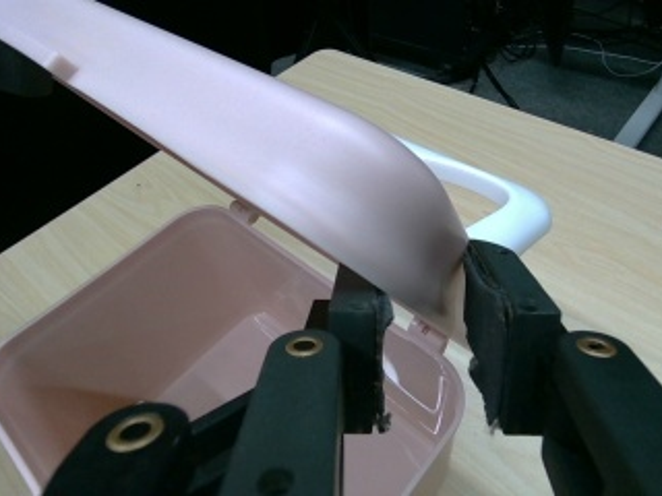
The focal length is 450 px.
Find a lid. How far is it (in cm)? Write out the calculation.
Location: (321, 170)
Edge pixels: (198, 170), (260, 75)
Size in the image = √((260 - 198)² + (170 - 75)²) = 113 px
True size ≈ 2.1 cm
Depth = focal length × true size / size in the image = 450 × 2.1 / 113 = 8.4 cm
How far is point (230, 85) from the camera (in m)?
0.083
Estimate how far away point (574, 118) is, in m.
1.535
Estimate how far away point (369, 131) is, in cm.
8.0
